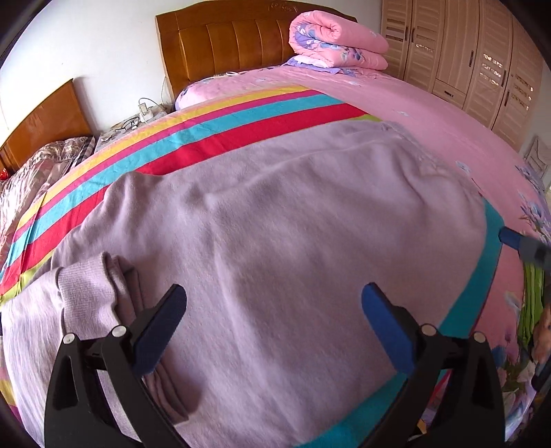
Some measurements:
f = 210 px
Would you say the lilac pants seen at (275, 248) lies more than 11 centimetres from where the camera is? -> yes
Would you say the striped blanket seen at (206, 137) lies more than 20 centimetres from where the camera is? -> yes
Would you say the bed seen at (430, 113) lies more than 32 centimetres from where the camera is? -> yes
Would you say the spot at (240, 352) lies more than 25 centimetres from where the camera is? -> no
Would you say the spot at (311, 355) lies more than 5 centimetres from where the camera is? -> yes
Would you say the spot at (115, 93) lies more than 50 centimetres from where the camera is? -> yes
